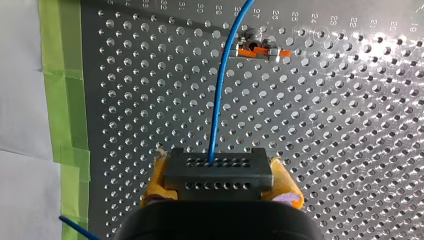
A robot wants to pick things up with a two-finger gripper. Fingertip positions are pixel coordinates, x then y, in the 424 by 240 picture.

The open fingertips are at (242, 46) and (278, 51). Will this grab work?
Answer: No

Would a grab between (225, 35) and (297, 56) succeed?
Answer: Yes

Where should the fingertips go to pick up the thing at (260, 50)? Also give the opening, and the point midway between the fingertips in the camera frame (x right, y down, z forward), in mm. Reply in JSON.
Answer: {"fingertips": [[256, 71], [265, 24]], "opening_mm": 31, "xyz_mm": [32, -54, 205]}

